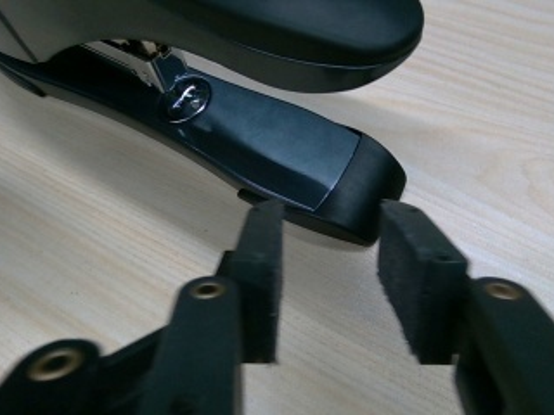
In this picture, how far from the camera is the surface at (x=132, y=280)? 0.162 metres
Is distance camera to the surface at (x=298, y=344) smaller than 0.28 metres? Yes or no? yes
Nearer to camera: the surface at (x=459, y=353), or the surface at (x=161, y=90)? the surface at (x=459, y=353)
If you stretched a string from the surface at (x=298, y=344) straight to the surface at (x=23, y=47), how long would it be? 0.177 metres
